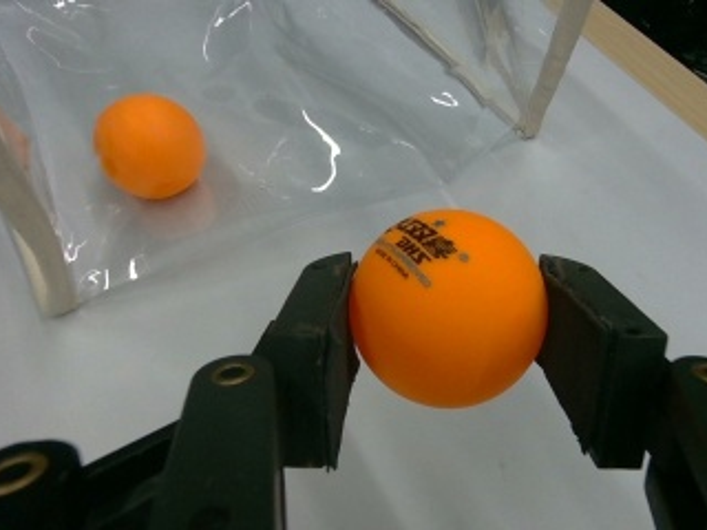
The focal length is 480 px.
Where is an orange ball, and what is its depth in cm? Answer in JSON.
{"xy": [447, 305], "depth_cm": 7.0}
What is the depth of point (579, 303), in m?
0.075
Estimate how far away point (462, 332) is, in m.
0.070
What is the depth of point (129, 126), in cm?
17.5
